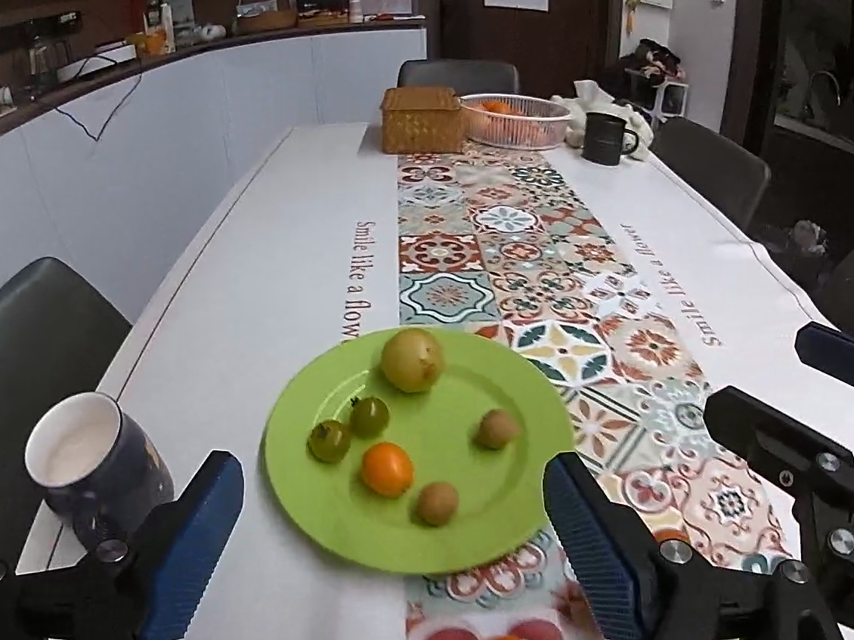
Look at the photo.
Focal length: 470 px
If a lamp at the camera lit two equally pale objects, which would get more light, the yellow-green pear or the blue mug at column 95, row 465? the blue mug
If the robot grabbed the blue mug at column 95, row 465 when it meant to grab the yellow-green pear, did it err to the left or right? left
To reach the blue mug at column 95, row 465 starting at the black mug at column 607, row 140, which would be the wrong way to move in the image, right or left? right
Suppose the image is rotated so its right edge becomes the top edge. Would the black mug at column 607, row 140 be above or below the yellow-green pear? above
